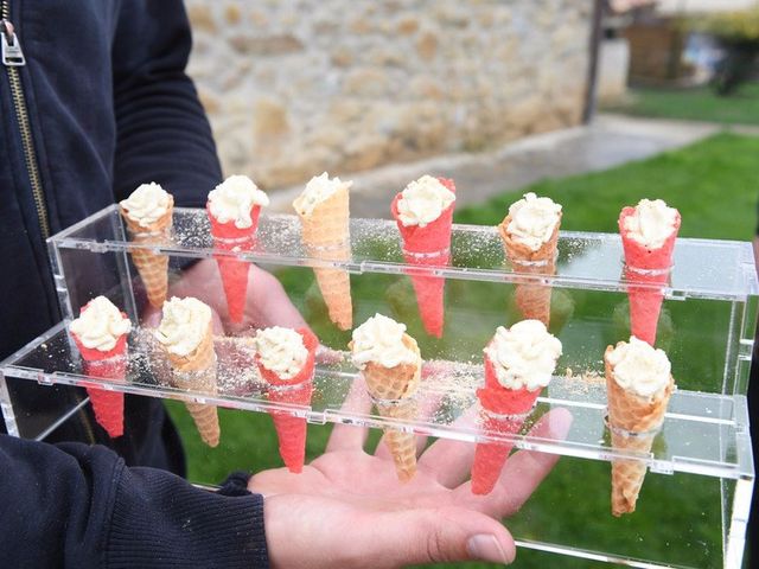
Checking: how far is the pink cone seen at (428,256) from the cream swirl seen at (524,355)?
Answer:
9.1 centimeters
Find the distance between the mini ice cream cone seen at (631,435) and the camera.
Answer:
53.7 centimeters
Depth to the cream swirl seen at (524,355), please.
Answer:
54.5 centimeters
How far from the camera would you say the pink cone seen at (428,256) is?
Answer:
61.2 centimeters
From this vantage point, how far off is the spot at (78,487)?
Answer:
50.9 centimeters
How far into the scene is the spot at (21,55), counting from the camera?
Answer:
58.3 centimeters
